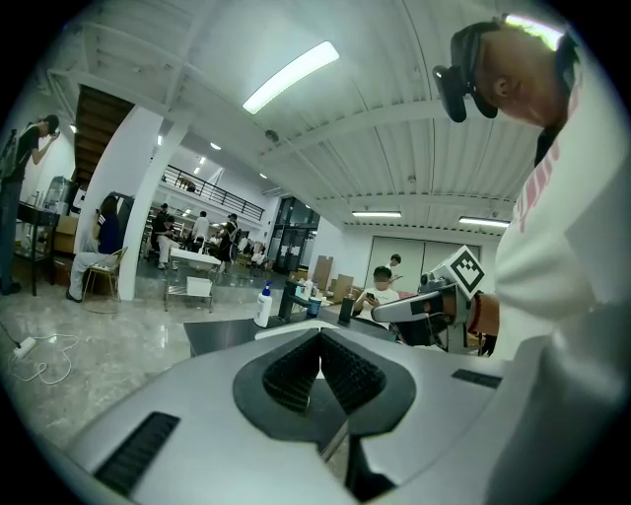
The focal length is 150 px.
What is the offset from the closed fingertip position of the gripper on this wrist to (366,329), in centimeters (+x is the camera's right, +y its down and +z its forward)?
(25.1, 35.3, 60.7)

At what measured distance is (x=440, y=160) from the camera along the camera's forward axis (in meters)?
1.54

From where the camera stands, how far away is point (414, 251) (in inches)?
155.04

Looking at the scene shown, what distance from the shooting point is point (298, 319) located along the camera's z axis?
0.69m

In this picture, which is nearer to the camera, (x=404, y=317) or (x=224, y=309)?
(x=404, y=317)

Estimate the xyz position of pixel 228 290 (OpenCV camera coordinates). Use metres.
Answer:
(-1.591, 0.665, 2.387)

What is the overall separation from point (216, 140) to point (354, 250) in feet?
14.64

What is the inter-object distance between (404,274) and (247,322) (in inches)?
175.05

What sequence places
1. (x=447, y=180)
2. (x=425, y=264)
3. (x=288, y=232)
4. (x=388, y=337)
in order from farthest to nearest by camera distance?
(x=288, y=232), (x=425, y=264), (x=447, y=180), (x=388, y=337)

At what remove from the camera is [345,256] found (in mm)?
4845

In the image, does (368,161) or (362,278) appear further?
(362,278)

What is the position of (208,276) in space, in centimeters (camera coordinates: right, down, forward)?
(-176.0, 37.8, 208.1)

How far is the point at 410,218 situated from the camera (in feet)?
11.78

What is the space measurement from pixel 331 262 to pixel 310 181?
2736 millimetres

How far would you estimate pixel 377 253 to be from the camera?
4452 millimetres

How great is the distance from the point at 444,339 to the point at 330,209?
14.221 feet

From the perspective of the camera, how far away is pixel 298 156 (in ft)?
7.74

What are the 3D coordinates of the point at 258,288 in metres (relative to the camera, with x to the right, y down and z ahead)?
(-1.240, 0.747, 2.988)

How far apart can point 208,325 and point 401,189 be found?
3.31 metres

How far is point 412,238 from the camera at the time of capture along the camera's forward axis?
3.99 metres

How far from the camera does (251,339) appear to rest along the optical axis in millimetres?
399

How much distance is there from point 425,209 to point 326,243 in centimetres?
328.3

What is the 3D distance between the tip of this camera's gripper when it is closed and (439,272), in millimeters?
206

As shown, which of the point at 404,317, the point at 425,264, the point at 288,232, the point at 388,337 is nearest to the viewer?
the point at 404,317

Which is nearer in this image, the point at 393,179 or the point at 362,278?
the point at 393,179

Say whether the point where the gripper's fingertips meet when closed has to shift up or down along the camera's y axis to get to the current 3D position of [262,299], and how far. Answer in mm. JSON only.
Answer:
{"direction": "down", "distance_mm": 115}

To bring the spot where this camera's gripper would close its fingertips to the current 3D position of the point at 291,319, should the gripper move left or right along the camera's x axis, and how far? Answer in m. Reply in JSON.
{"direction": "left", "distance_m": 0.129}
